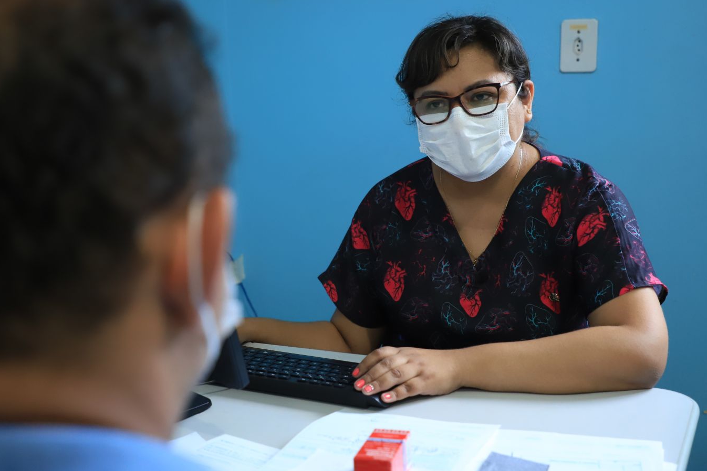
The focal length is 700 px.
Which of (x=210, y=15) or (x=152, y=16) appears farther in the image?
(x=210, y=15)

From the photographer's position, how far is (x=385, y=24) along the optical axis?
7.10 feet

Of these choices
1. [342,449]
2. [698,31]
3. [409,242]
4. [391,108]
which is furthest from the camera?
[391,108]

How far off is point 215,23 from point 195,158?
82.1 inches

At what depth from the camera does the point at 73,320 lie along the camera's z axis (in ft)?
1.03

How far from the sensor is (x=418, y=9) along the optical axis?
6.95ft

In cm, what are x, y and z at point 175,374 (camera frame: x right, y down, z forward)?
(-10, 8, 40)

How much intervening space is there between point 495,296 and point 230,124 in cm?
104

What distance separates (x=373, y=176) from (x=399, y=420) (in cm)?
131

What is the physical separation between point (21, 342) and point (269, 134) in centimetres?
214

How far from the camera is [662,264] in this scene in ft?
6.47

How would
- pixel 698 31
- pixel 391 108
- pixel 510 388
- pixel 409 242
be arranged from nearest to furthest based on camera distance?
pixel 510 388
pixel 409 242
pixel 698 31
pixel 391 108

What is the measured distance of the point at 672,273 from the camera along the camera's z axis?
1.96 m

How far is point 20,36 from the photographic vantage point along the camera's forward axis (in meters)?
0.28

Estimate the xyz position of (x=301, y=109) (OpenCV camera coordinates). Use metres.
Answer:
(-0.18, -0.42, 2.33)

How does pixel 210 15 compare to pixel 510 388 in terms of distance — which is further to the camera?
pixel 210 15

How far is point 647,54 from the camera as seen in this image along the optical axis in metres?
1.90

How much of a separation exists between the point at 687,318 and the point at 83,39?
1978mm

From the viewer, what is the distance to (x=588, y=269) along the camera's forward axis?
4.25 feet

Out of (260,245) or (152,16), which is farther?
(260,245)

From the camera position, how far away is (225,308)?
46 cm

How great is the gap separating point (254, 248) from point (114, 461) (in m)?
2.19

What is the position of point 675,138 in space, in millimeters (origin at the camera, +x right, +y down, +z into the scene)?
(869, -263, 1907)
